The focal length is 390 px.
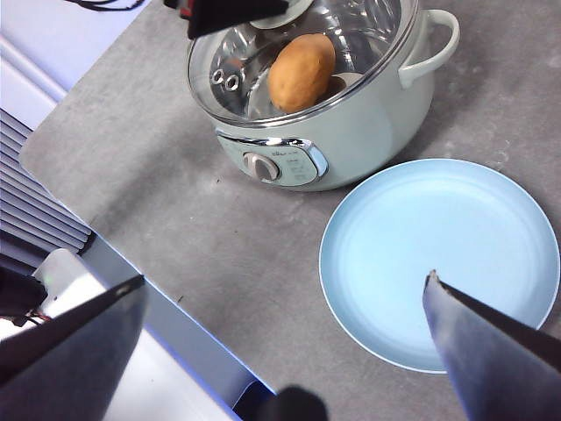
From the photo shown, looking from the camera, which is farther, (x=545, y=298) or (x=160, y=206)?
(x=160, y=206)

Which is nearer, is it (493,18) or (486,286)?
(486,286)

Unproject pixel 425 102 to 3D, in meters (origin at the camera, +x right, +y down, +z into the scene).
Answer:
(0.139, -0.108, 0.399)

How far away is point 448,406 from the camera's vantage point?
317 mm

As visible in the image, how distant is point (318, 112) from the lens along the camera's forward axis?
1.099ft

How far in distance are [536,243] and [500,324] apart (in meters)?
0.289

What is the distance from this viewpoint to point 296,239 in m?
0.440

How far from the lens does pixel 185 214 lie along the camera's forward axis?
0.521 metres

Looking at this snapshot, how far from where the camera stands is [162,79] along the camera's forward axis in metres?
0.691

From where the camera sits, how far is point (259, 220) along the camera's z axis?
47.2cm

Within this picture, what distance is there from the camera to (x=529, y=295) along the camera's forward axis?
0.325 meters

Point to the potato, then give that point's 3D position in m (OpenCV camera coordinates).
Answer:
(301,71), at (0.015, -0.145, 0.417)

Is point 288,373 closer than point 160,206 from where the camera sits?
Yes

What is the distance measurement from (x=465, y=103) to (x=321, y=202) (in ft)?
0.635

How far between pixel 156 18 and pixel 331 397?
0.774 metres

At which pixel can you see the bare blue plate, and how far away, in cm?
(440, 262), 36.6 cm

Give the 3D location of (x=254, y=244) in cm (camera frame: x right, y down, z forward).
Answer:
(-3.8, 4.1, 45.9)

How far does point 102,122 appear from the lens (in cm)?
69.8

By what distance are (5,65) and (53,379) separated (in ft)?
4.828
